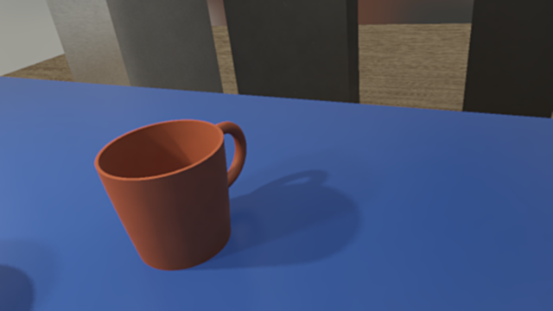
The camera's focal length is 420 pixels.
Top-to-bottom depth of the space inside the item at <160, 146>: 2.8 in
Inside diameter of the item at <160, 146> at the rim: 3.2 in
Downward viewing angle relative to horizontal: 28 degrees
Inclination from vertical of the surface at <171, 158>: 5 degrees
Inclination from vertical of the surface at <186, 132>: 4 degrees
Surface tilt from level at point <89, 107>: 0 degrees
